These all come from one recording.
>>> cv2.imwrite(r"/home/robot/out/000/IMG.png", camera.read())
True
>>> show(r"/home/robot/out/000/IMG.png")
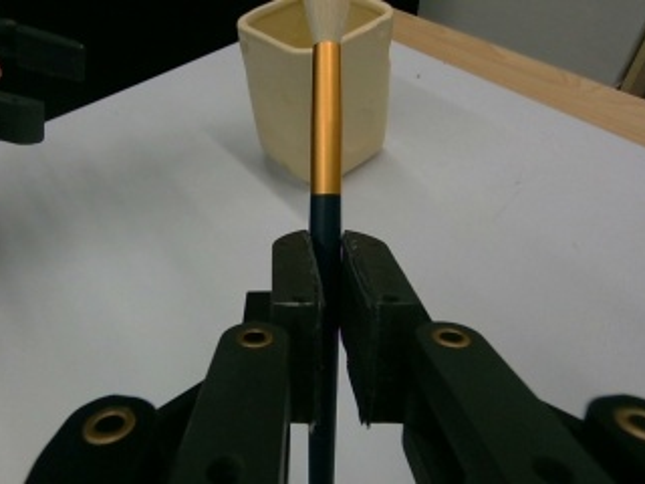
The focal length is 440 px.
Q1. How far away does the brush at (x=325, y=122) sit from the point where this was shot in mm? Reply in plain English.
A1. The brush at (x=325, y=122) lies at roughly 89mm from the camera.

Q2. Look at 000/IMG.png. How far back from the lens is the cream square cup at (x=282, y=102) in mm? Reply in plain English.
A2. The range from the camera to the cream square cup at (x=282, y=102) is 287mm.

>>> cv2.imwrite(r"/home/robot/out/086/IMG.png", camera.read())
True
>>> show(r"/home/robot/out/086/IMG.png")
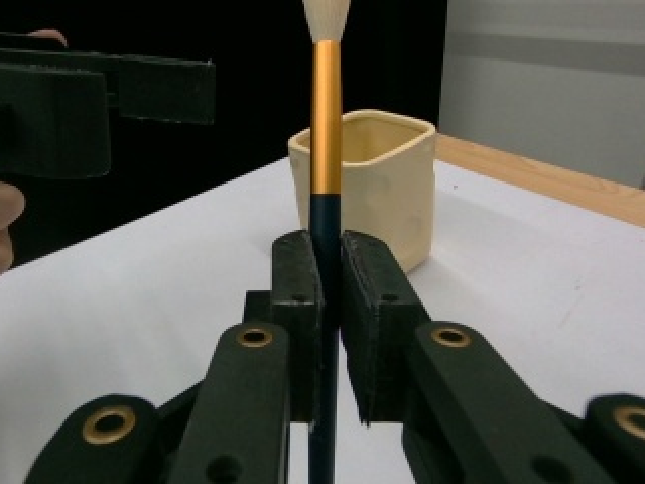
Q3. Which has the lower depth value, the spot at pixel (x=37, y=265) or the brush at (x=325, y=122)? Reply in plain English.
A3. In the depth comparison of the spot at pixel (x=37, y=265) and the brush at (x=325, y=122), the closer one is the brush at (x=325, y=122).

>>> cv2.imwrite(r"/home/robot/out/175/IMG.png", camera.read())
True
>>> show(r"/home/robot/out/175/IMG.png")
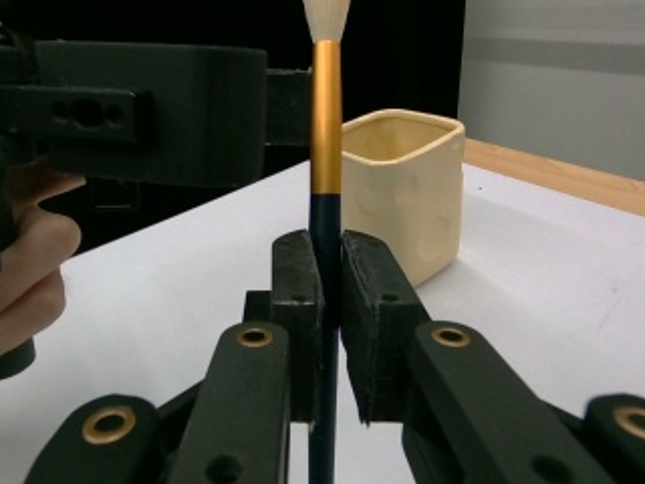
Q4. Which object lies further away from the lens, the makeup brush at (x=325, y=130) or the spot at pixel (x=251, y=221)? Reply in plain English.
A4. Measured from the camera, the farther of the makeup brush at (x=325, y=130) and the spot at pixel (x=251, y=221) is the spot at pixel (x=251, y=221).

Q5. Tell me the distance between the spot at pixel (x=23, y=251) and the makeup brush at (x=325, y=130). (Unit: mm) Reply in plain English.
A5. From the spot at pixel (x=23, y=251) to the makeup brush at (x=325, y=130) it is 131mm.

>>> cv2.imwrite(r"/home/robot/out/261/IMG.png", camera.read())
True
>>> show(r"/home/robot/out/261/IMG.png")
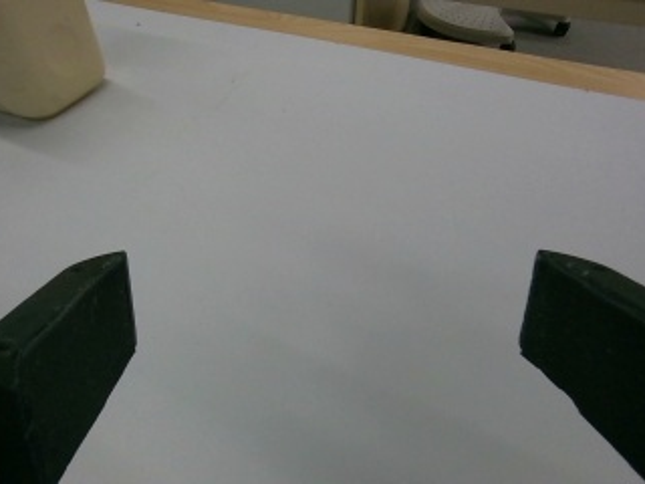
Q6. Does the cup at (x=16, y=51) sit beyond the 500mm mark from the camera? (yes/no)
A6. No

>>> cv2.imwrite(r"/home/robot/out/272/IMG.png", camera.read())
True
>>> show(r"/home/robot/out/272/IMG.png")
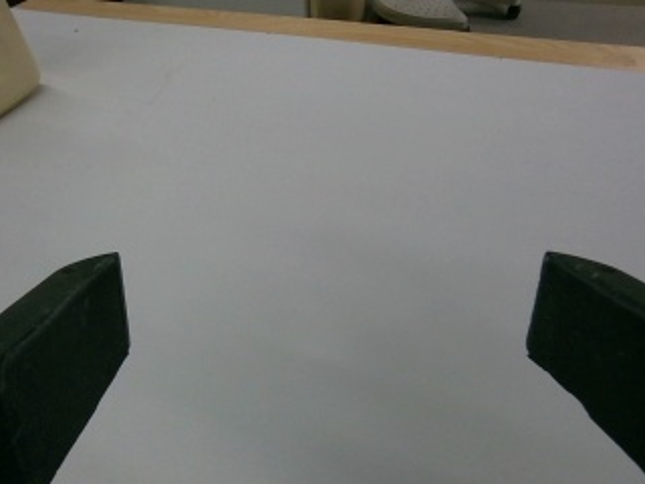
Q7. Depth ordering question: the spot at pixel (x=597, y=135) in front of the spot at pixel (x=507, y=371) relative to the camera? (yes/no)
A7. No

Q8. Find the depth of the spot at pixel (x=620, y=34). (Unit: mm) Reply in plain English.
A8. From the viewpoint of this photo, the spot at pixel (x=620, y=34) is 1685mm away.

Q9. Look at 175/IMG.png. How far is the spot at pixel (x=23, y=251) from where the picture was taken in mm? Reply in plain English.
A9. The depth at the spot at pixel (x=23, y=251) is 152mm.

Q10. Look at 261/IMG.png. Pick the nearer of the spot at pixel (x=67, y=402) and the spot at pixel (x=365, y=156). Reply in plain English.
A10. From the camera's viewpoint, the closer of the spot at pixel (x=67, y=402) and the spot at pixel (x=365, y=156) is the spot at pixel (x=67, y=402).

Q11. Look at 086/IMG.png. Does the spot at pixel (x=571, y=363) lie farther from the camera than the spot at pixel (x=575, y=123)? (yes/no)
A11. No

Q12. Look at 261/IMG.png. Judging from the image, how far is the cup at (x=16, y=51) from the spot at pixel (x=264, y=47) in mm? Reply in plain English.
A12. Going straight from the cup at (x=16, y=51) to the spot at pixel (x=264, y=47) covers 197mm.

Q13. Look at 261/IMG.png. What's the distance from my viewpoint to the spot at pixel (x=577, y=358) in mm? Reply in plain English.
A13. Seen from the camera, the spot at pixel (x=577, y=358) lies at a depth of 87mm.

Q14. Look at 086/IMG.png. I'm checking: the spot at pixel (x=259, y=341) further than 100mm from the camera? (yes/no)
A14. No

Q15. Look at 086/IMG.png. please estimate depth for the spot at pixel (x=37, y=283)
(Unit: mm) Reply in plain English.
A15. The spot at pixel (x=37, y=283) has a depth from the camera of 388mm.

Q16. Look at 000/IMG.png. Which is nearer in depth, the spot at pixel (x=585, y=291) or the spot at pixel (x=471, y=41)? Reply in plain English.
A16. Between the spot at pixel (x=585, y=291) and the spot at pixel (x=471, y=41), the one closer to the camera is the spot at pixel (x=585, y=291).

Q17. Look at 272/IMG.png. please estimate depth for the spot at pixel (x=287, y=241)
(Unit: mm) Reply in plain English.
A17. The range from the camera to the spot at pixel (x=287, y=241) is 222mm.

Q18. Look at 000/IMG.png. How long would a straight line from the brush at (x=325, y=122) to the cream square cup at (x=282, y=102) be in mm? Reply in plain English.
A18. Taking depth into account, the brush at (x=325, y=122) and the cream square cup at (x=282, y=102) are 211mm apart.

